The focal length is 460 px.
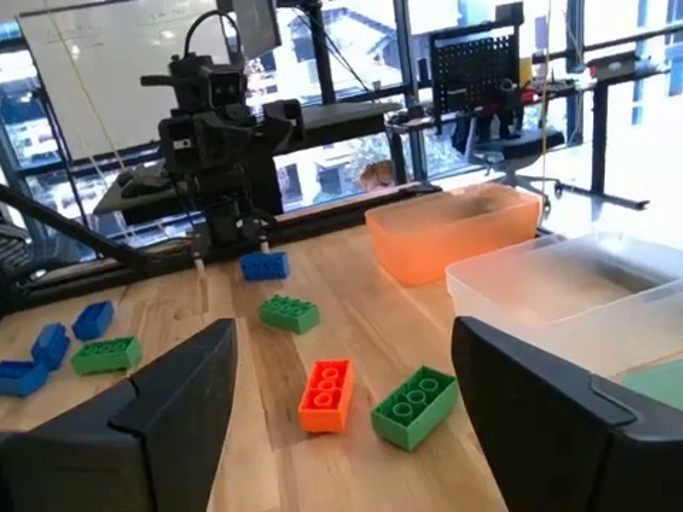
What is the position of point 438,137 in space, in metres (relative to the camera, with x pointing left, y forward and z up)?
(-0.638, 3.115, 0.789)

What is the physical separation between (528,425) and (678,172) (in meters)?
3.735

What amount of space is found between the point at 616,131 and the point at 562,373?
4.364 metres

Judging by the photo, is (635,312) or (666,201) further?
(666,201)

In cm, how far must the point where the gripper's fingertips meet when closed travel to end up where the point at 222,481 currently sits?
26.1

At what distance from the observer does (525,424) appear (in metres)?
0.079

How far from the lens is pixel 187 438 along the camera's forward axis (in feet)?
0.240

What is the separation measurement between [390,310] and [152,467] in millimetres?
447

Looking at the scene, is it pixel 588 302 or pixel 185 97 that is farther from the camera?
pixel 185 97

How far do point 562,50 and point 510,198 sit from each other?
3.197 metres

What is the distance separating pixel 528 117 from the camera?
294.5 cm

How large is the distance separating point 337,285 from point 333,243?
15.7cm

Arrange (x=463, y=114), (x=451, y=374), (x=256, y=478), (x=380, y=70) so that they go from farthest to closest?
(x=380, y=70)
(x=463, y=114)
(x=451, y=374)
(x=256, y=478)

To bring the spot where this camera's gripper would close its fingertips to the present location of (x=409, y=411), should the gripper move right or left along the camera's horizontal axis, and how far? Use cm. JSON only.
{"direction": "right", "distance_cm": 4.5}

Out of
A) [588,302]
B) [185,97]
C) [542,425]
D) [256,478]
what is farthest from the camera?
[185,97]

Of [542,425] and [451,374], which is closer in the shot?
[542,425]

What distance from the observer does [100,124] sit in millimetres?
2728

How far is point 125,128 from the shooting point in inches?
110.63

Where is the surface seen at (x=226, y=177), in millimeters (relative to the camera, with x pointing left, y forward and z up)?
(175, 689, 120)

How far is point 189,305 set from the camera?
0.596 meters

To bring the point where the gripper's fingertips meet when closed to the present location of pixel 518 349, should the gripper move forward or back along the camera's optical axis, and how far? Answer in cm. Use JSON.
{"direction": "back", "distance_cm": 2.1}

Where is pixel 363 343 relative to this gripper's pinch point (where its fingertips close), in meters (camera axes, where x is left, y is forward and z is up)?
(-0.019, 0.340, -0.066)

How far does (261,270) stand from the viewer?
632 millimetres

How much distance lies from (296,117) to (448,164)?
277.5cm

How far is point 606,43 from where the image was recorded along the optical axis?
3444 millimetres

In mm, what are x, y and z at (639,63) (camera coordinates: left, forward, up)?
(-1412, 2297, 919)

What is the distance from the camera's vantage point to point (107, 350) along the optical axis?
1.521 ft
